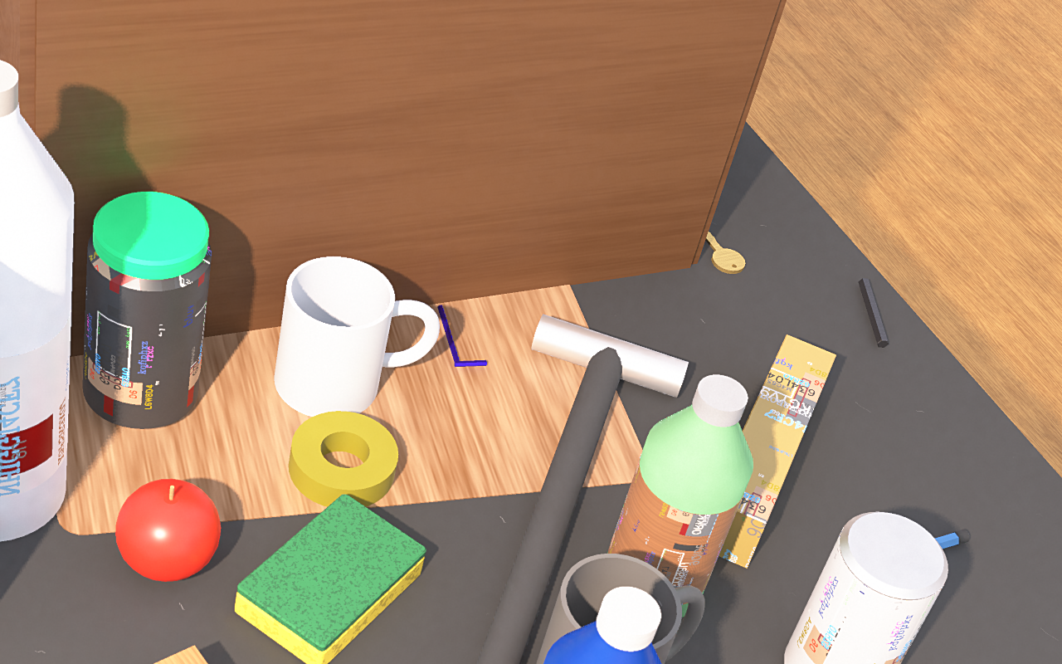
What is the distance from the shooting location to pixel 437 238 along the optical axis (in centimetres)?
126.1

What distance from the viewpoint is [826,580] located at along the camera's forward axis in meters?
1.060

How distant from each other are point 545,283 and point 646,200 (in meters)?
0.098

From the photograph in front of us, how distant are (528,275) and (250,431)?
0.847 feet

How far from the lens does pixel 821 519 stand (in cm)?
122.4

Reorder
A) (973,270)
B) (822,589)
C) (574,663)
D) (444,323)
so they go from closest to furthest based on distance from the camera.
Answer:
1. (574,663)
2. (822,589)
3. (444,323)
4. (973,270)

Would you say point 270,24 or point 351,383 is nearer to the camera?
point 270,24

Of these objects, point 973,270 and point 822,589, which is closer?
point 822,589

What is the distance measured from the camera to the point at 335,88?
1129mm

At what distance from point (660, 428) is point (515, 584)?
0.437ft

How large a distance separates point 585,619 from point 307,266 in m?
0.307

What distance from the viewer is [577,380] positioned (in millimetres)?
1277

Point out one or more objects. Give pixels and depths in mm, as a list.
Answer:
- can (870, 593): 1028 mm

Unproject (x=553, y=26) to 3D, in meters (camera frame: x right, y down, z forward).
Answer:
(0.015, -0.200, 1.166)

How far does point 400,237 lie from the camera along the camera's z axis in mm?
1245

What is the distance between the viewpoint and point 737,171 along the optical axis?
1.504 metres

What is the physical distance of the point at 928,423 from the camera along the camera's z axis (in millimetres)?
1318

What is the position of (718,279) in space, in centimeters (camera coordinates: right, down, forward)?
(14.6, -4.1, 139.3)
